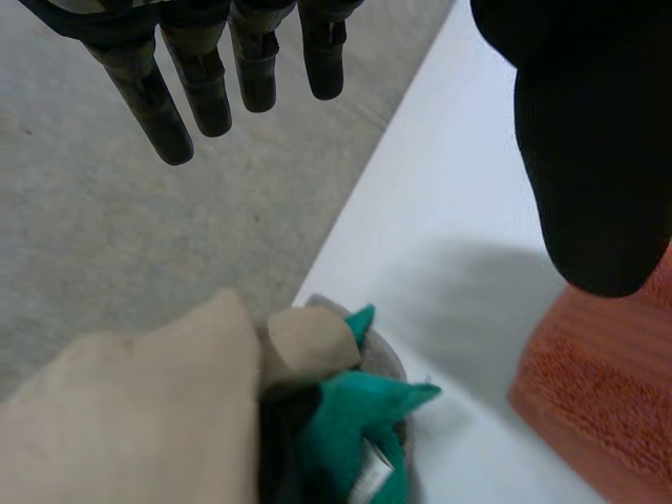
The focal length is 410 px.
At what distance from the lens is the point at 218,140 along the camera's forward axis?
20.77 inches

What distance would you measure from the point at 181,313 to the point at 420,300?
0.363 metres

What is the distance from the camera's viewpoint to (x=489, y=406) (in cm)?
20.7

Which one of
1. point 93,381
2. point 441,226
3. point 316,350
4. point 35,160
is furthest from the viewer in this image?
point 35,160

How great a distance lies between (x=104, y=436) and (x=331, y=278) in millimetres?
333

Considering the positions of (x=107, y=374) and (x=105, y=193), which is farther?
(x=105, y=193)

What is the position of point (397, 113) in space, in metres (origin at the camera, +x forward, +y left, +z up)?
(0.583, -0.085, 0.201)

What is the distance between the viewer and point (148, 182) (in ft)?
1.672

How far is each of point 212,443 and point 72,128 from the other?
46.9cm

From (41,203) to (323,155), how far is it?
35.0 centimetres

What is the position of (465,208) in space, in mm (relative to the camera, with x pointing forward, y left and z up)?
(311, -97, 36)

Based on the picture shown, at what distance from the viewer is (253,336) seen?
0.237 m

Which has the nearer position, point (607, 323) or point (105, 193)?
point (607, 323)

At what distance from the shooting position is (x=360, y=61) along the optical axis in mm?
569

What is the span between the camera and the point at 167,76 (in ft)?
1.630

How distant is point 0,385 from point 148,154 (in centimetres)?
33.1

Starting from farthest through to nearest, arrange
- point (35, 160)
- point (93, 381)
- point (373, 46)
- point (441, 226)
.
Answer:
point (373, 46) > point (35, 160) > point (441, 226) > point (93, 381)

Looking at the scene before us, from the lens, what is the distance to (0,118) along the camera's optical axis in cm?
45.5

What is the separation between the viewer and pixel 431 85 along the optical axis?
512 mm

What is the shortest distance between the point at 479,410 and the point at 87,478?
0.593ft

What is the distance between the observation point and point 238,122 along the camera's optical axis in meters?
0.531

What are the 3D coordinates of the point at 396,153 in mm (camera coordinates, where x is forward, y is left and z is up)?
(503, -72, 124)

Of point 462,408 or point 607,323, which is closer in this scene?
point 607,323
